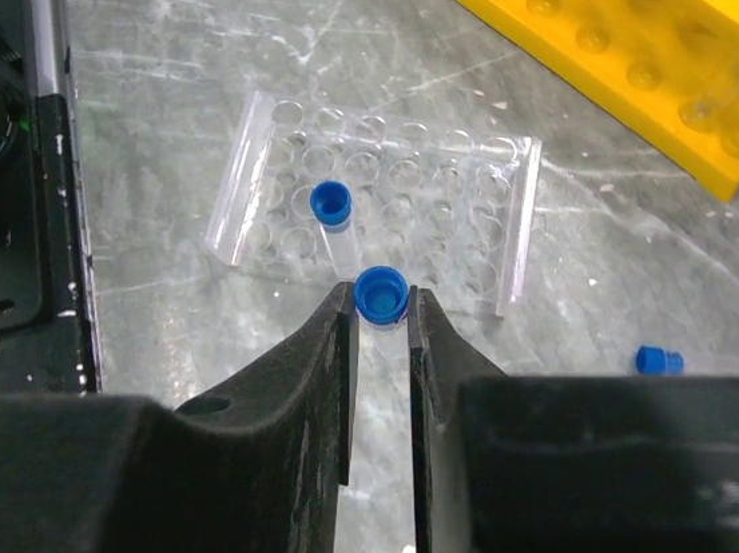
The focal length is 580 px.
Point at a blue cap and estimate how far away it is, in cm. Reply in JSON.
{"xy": [380, 291], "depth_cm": 13.8}
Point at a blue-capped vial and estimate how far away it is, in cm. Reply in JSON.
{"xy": [329, 199], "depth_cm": 19.2}
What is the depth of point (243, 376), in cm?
9.1
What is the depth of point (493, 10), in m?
0.303
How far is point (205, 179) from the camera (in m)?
0.283
